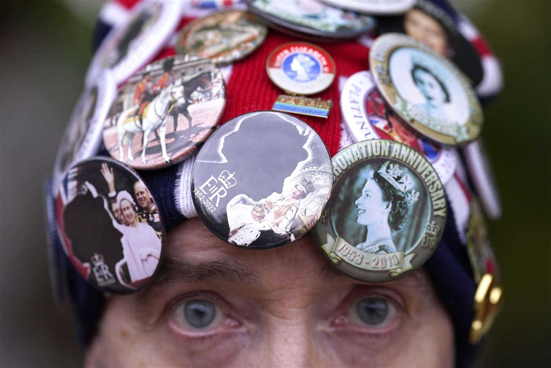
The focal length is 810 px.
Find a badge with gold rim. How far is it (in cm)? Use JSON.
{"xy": [381, 211], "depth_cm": 28.9}
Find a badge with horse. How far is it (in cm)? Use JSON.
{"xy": [164, 112], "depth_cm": 30.1}
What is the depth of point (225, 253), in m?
0.294
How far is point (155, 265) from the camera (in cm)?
29.7
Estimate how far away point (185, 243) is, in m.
0.299
